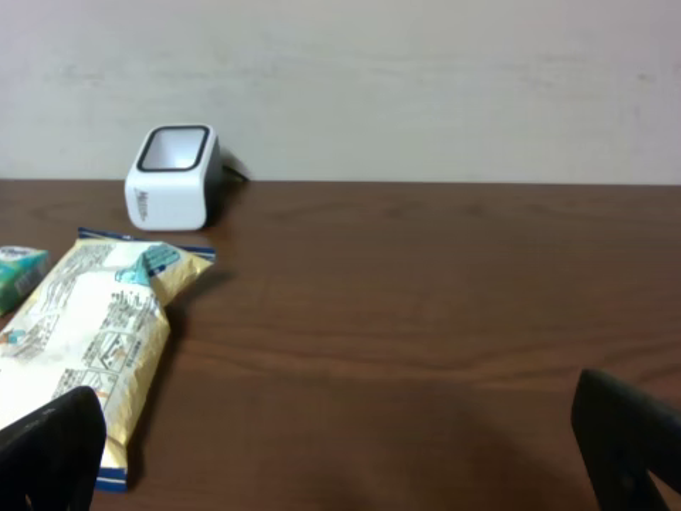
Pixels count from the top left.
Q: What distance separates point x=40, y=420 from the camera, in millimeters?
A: Approximately 74 mm.
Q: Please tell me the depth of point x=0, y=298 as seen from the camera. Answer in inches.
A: I'd estimate 14.7 in.
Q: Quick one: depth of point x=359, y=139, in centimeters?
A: About 57.9 cm from the camera.
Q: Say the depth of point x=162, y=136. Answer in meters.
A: It's about 0.525 m away.
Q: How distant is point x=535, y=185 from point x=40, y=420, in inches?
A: 23.8 in or so.
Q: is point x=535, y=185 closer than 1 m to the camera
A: yes
